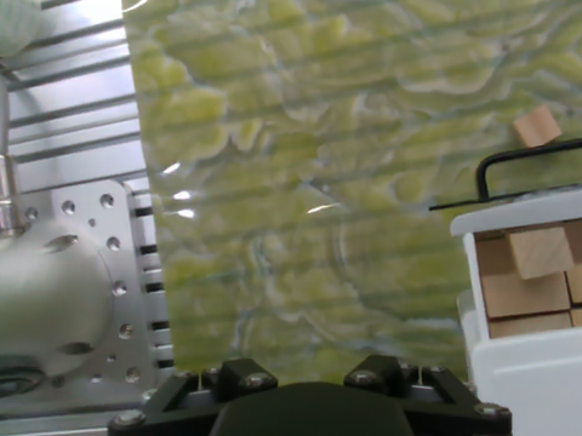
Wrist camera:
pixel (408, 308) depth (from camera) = 51.6 cm
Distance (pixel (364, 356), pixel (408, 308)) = 6.4 cm
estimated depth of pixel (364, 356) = 52.8 cm
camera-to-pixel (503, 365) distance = 30.6 cm
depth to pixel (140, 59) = 58.0 cm
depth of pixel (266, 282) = 55.2 cm
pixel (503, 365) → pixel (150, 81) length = 44.2 cm
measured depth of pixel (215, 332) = 56.8 cm
